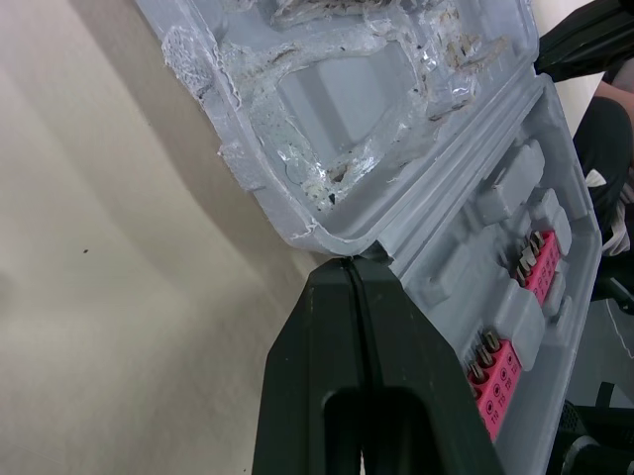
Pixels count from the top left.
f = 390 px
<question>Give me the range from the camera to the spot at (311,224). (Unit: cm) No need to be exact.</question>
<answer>About 9cm.</answer>
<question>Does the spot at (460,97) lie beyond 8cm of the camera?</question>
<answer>Yes.</answer>
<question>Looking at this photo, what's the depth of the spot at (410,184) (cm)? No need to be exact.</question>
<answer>Estimated at 12cm.</answer>
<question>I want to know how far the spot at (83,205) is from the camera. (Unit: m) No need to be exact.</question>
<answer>About 0.09m from the camera.</answer>
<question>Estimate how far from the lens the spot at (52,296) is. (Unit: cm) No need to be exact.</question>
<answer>Close to 8cm.</answer>
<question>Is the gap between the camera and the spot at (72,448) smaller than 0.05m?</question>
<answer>No.</answer>
